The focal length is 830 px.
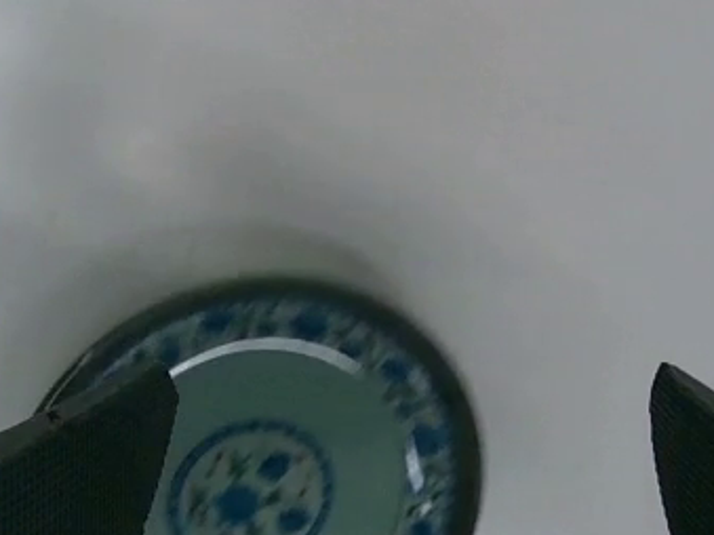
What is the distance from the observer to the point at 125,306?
0.25 metres

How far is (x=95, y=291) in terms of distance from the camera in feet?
0.81

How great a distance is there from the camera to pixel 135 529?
13.4 centimetres

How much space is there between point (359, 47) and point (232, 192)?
60 mm

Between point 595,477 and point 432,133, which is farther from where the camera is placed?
point 595,477

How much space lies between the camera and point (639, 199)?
11.95 inches

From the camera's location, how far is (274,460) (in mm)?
270

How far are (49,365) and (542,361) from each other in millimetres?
166

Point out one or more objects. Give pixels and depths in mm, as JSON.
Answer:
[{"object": "small teal patterned plate", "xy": [268, 500], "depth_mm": 272}]

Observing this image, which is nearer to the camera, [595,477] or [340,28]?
[340,28]

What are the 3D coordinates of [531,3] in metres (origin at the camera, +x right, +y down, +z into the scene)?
(0.059, -0.089, 0.276)

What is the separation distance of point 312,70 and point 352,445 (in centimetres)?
12.2

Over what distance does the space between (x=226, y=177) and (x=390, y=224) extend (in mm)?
55

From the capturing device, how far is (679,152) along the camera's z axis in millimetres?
307

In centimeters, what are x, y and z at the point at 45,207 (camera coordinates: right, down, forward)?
(-8.6, -1.6, 23.8)

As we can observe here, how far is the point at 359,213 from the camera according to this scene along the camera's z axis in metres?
0.27

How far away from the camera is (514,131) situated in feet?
0.92

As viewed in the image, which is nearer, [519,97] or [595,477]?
[519,97]
